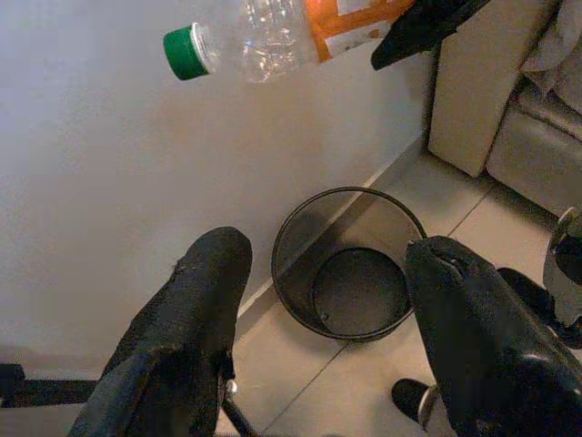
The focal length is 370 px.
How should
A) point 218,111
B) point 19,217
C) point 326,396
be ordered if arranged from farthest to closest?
point 326,396 > point 218,111 > point 19,217

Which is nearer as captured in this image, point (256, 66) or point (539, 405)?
point (539, 405)

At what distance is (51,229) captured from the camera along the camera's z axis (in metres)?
0.360

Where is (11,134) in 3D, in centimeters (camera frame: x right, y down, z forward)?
(-22.0, -6.5, 28.6)

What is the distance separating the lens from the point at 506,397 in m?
0.061

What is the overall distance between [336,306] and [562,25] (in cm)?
59.7

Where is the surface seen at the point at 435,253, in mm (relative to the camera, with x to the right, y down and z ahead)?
(32, 8, 84)

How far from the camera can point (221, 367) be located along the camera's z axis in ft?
0.248

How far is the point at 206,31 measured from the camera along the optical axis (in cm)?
20.8

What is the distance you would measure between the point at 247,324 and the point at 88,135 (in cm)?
58.8

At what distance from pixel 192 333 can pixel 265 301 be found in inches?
30.97

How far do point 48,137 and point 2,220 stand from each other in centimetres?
8.8

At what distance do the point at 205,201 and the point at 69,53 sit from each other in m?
0.243

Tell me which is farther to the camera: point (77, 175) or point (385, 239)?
point (385, 239)

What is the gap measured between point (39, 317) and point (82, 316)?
0.050 m

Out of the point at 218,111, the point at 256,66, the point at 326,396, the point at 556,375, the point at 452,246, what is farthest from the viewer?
the point at 326,396

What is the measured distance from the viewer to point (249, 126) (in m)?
0.457

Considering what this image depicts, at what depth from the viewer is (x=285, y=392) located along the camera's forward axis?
0.771m

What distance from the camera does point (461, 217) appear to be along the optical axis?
2.722 feet

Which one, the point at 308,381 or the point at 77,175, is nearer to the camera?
the point at 77,175

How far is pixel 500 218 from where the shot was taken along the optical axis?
2.656 ft

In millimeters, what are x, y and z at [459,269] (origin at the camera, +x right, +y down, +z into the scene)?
(34, 11, 76)

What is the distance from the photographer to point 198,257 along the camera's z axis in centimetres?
8.0
